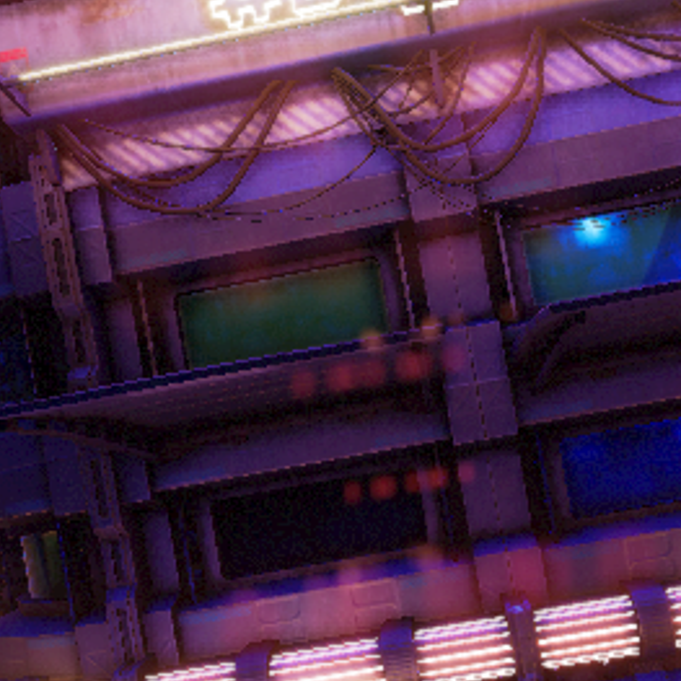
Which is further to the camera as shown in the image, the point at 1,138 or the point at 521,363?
the point at 1,138

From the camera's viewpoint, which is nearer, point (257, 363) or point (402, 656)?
point (257, 363)

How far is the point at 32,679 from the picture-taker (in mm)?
11218

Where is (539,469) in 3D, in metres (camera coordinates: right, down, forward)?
(2.72, 1.79, 10.92)

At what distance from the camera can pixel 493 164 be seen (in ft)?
37.1

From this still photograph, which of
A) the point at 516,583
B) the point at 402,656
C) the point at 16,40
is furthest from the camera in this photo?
the point at 16,40

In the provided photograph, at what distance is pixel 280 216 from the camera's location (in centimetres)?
1157

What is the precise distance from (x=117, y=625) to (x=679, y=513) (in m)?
7.71

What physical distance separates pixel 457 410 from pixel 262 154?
4.36 meters

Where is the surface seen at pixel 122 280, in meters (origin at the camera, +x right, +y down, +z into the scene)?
(-2.97, -0.74, 11.92)

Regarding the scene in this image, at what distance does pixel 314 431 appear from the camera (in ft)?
36.6

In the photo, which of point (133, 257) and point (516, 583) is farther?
point (133, 257)

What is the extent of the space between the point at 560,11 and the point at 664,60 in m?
1.59

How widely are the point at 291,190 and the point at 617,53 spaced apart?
15.1ft

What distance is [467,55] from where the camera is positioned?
11.1 meters

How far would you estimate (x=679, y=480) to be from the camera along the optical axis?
1115cm

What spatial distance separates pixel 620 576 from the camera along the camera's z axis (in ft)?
34.2

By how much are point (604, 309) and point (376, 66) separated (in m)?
5.39

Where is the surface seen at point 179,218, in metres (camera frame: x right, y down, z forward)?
(-2.14, -1.57, 11.74)

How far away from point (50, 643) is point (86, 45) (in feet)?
25.8

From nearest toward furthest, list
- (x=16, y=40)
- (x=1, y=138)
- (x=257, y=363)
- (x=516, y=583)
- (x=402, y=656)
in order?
(x=257, y=363), (x=402, y=656), (x=516, y=583), (x=16, y=40), (x=1, y=138)

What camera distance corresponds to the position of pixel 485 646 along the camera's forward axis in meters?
9.72

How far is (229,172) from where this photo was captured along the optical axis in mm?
11733
